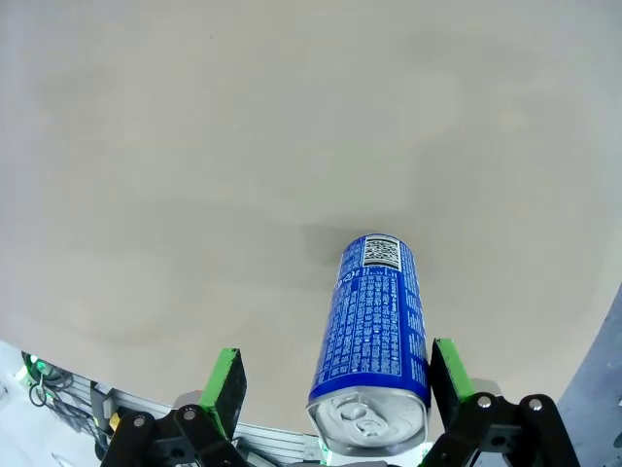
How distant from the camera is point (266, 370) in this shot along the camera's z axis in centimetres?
28.9

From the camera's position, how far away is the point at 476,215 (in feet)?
0.662

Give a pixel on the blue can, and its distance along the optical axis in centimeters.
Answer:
(374, 322), 12.3 centimeters

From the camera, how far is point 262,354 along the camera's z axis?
281 millimetres

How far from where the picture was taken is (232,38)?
176 mm

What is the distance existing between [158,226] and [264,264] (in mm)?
84

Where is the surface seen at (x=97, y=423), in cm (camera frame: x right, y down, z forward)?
(-45.6, 38.1, 56.7)

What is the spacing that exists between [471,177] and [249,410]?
292 millimetres

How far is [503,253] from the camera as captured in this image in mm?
209

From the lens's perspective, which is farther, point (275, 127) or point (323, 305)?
point (323, 305)

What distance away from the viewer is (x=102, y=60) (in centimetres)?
18.9

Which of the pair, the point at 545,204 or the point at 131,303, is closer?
the point at 545,204

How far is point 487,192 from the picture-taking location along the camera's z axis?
0.194m

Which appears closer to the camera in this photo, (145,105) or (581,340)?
(145,105)

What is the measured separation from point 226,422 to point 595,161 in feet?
0.809

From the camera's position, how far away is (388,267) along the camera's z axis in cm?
15.4

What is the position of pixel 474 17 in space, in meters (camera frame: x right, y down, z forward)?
(0.087, -0.122, 0.151)

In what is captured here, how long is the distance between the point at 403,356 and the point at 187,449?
77mm
